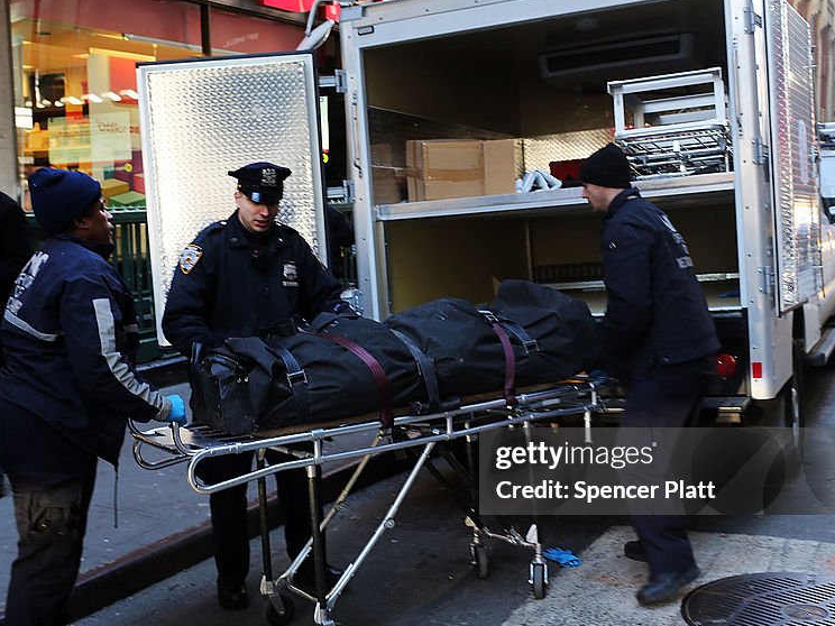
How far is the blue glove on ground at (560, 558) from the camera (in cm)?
507.4
